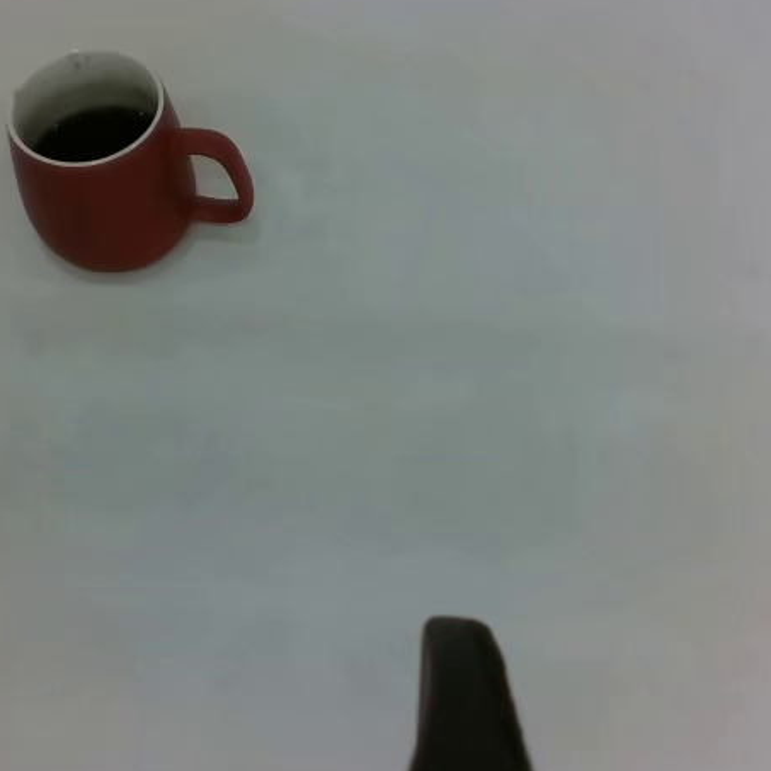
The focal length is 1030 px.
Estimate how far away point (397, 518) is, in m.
0.505
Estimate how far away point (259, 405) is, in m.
0.537
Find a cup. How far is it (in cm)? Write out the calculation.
Location: (106, 203)
Endpoints: (70, 53), (168, 253)
Apparent size = √((168 − 70)² + (253 − 53)²) = 223 px
Actual size ≈ 11.4 cm
Depth = focal length × actual size / apparent size = 1030 × 11.4 / 223 = 52.7 cm
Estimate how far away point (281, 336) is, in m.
0.558
